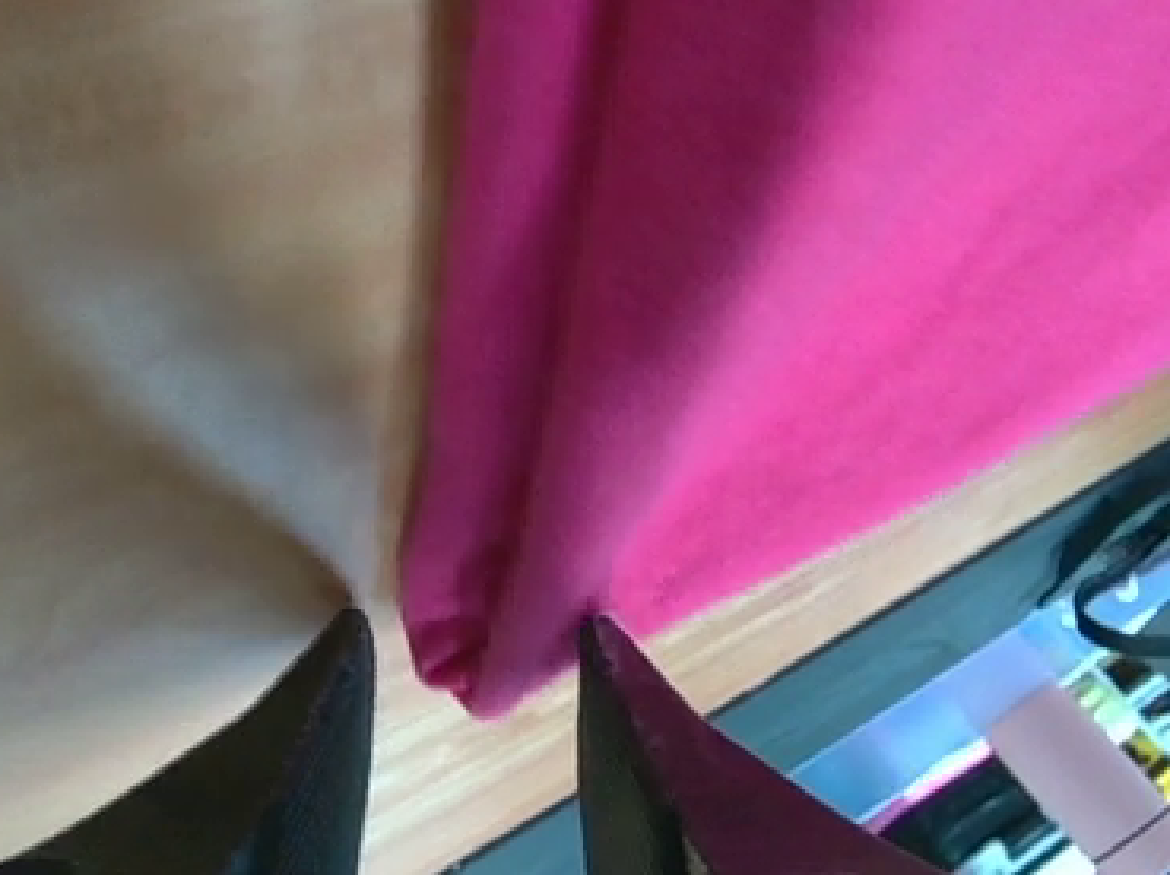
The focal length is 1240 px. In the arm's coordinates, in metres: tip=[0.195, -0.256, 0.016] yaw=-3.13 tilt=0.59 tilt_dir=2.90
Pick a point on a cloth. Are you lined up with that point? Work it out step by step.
Cloth: at (936, 58)
Where the gripper would land: (455, 623)
Offset right in the image ≈ 0.045 m
Offset up in the image ≈ 0.068 m
Image right, in the arm's axes = (cos(yaw), sin(yaw)) = (cos(-3.13), sin(-3.13)) = (-1.000, -0.012)
Image up, in the arm's axes = (-sin(yaw), cos(yaw)) = (0.012, -1.000)
Move = offset right · image right + offset up · image up = 0.045 · (-1.000, -0.012) + 0.068 · (0.012, -1.000) = (-0.044, -0.069) m
Target = tip + move = (0.195, -0.256) + (-0.044, -0.069) = (0.151, -0.325) m
Length of the move = √((-0.044)² + (-0.069)²) = 0.082 m
Lined up (within 0.02 m)? 0.082 ≥ 0.02, so no
